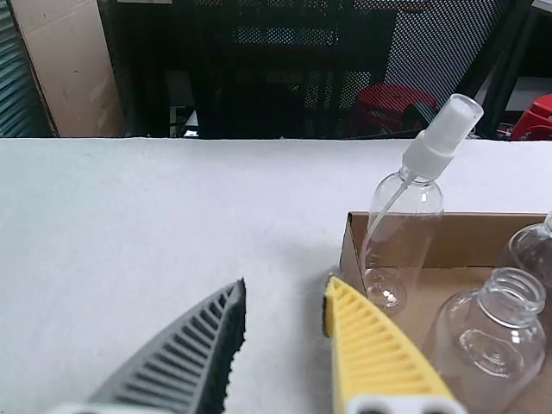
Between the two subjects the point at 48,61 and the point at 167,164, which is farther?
the point at 48,61

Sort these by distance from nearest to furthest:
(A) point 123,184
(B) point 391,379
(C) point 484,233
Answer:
(B) point 391,379
(C) point 484,233
(A) point 123,184

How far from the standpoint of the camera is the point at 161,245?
27.5 cm

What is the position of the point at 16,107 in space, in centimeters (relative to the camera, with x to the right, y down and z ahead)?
(-34.3, -13.1, 53.8)

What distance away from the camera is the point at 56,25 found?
57.8cm

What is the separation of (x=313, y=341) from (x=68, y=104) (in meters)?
0.590

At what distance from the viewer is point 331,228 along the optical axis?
29.4 cm

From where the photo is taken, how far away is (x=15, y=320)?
228 millimetres

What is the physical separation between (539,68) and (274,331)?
2.008m

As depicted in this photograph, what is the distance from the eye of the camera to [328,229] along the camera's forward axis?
293mm

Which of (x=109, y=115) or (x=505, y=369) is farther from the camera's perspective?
(x=109, y=115)

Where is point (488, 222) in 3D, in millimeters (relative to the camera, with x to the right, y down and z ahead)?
(141, 12, 252)

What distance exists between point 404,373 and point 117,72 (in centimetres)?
80.0

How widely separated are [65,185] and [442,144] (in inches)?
10.98

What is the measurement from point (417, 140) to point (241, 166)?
7.11 inches

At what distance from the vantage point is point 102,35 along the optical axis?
696mm

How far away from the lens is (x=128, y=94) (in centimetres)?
82.3

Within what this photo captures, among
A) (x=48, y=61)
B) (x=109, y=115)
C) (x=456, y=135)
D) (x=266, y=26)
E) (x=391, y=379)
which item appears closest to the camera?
(x=391, y=379)

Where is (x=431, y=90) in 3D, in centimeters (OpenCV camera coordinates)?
(22.2, -15.3, 53.4)

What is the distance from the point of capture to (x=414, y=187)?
0.200 metres

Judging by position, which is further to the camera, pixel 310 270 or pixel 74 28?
pixel 74 28

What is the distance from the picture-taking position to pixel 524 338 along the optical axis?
13.3 cm

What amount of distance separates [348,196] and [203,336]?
0.244 m
